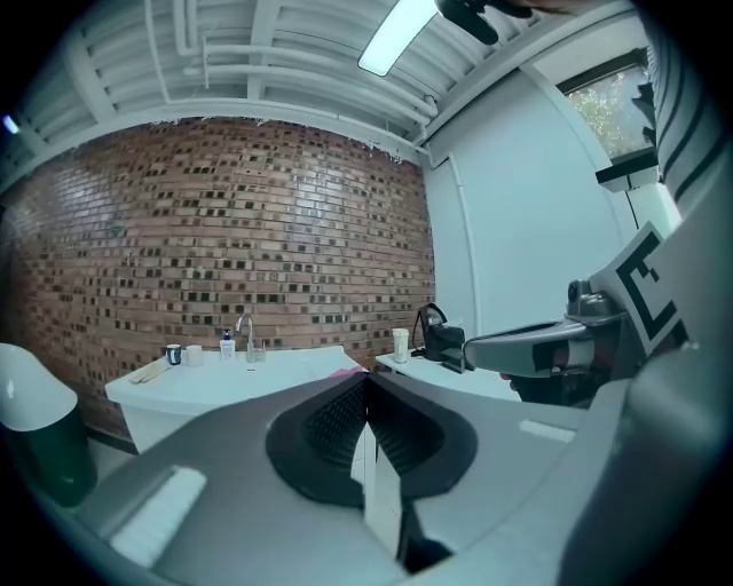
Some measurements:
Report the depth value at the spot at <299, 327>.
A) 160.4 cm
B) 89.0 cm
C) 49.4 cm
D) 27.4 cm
B)
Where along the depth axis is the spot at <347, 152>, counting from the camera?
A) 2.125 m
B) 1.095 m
B)
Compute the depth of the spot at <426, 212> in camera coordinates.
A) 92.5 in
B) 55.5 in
B)
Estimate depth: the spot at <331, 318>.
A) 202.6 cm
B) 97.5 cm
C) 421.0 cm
B)
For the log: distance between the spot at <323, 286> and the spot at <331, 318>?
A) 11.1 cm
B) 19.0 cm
B)
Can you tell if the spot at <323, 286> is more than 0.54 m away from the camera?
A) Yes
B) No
A)
